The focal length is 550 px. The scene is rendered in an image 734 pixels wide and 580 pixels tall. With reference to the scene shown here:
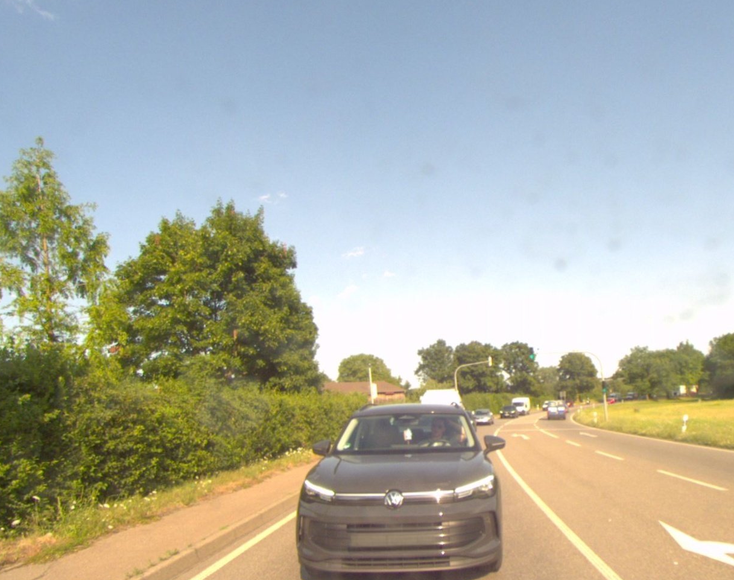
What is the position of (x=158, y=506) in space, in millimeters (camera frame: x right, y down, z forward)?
(-3240, 3403, 8600)

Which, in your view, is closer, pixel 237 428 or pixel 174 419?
pixel 174 419

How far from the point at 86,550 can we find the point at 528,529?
17.9ft

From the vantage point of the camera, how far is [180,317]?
2227cm

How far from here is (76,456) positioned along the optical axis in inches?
310

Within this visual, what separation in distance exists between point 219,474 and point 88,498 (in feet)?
15.6

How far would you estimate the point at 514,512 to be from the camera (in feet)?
25.8

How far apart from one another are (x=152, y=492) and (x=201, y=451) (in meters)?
2.14

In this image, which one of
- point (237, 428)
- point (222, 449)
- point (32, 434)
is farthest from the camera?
point (237, 428)

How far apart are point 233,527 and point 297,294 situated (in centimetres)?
1738

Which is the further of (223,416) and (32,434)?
(223,416)

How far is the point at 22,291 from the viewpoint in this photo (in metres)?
15.2

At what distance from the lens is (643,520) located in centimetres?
684

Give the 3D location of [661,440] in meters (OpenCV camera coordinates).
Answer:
(12.59, 6.19, 21.21)

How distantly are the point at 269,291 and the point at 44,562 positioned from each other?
17.7 meters

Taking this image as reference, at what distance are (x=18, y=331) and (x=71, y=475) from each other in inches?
359

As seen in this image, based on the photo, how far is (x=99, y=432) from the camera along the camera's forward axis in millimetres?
8563

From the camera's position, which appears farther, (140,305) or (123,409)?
(140,305)

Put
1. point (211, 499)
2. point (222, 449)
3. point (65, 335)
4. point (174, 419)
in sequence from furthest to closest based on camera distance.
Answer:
point (65, 335) → point (222, 449) → point (174, 419) → point (211, 499)

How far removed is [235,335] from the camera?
25.0 metres

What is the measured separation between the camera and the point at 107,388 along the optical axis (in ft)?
33.4

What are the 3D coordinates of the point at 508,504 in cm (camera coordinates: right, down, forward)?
(243, 363, 867)

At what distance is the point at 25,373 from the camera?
8495mm
